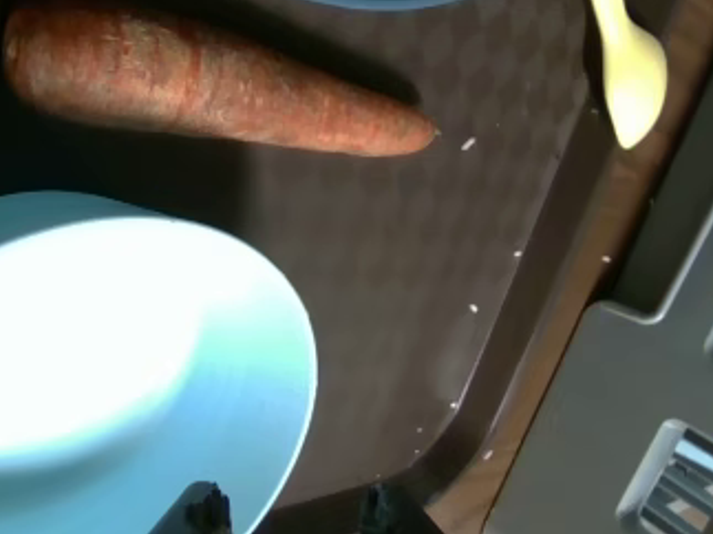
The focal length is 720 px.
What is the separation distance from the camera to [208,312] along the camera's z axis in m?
0.193

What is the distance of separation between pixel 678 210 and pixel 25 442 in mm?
305

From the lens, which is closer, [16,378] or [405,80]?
[16,378]

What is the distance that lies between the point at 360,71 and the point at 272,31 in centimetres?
3.5

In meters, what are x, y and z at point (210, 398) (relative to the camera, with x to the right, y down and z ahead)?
(-0.042, 0.038, 0.203)

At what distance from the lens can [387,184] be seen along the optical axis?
0.786 ft

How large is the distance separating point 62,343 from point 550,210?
20.6cm

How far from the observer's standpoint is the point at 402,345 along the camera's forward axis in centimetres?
28.5

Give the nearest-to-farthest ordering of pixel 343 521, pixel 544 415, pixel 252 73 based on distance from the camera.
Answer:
pixel 252 73 < pixel 343 521 < pixel 544 415

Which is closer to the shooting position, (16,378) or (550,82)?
(16,378)

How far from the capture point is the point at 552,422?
15.36 inches

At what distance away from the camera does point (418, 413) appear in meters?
0.313

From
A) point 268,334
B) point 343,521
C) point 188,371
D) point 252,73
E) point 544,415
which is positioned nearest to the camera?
point 252,73

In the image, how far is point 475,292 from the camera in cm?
30.2

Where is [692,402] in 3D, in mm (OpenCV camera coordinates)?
(153, 63, 345)

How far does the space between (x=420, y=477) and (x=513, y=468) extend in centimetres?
9.5

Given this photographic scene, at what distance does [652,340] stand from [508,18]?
18.7cm

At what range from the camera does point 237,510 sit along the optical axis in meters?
0.193

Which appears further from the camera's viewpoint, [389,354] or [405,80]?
[389,354]

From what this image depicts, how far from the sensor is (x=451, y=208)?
0.267 m

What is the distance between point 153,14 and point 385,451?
0.218 meters

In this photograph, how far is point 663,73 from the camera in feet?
0.922

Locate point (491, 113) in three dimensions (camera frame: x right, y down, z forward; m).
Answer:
(0.047, -0.054, 0.259)
